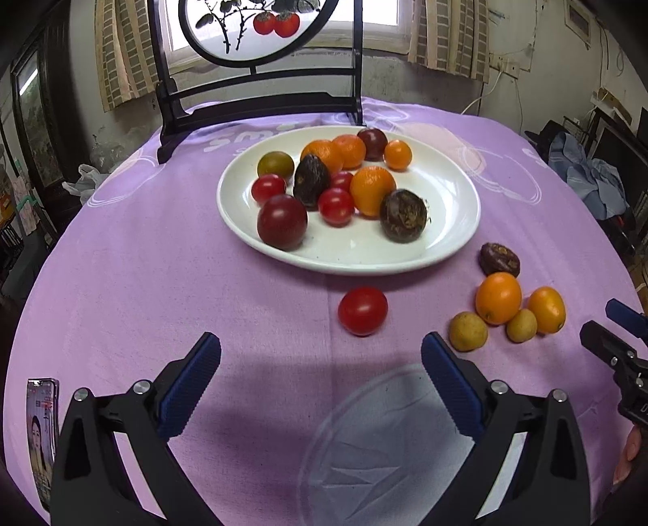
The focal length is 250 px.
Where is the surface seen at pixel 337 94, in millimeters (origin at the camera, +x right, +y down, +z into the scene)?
(69, -715, 852)

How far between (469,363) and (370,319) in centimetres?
7.0

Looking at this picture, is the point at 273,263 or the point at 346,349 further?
the point at 273,263

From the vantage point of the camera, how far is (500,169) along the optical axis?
29.1cm

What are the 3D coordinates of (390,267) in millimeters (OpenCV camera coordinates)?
(43, 1, 147)

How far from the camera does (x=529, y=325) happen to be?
0.429 ft

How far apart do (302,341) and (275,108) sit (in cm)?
39.0

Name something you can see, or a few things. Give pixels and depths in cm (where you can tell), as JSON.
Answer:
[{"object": "painted round panel", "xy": [251, 42]}, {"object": "red tomato", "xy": [363, 310], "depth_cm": 14.4}, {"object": "phone", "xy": [41, 436]}, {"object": "white plate", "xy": [445, 239]}, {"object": "dark fruit", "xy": [499, 259], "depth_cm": 17.2}]

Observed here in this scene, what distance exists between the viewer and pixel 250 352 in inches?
5.95

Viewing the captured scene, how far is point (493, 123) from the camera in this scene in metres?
0.428

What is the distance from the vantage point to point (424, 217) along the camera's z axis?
0.616 feet

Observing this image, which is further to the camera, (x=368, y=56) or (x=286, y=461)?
(x=368, y=56)

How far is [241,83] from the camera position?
32.0cm

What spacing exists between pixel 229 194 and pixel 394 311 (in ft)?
0.583

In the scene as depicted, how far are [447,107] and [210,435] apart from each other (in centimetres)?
125.7

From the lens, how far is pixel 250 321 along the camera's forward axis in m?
0.165

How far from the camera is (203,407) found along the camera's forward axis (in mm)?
126

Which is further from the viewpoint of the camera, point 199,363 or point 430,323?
point 430,323
